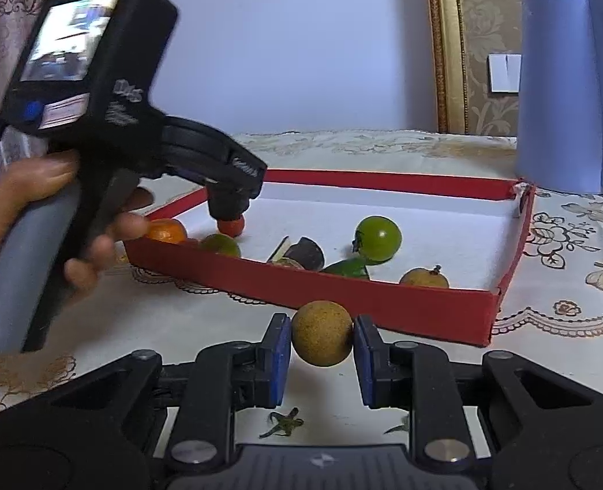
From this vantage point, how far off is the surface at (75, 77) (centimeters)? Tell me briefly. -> Around 15.8 centimetres.
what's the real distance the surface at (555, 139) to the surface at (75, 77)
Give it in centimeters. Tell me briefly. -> ~45.1 centimetres
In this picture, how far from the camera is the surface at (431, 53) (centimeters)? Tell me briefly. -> The surface at (431, 53) sits about 98.8 centimetres away.
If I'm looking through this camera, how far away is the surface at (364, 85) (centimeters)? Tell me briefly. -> That's 107.4 centimetres.
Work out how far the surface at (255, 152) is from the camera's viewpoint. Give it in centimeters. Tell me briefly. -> Approximately 74.6 centimetres.
